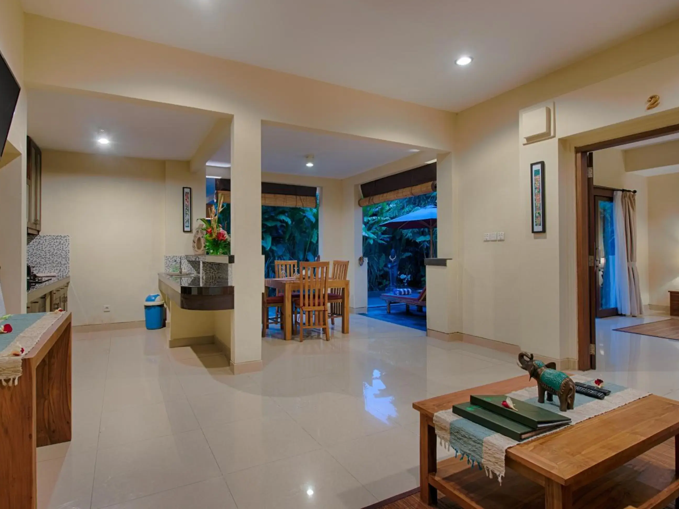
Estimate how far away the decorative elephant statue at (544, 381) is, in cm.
160.4
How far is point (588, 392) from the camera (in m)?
1.784
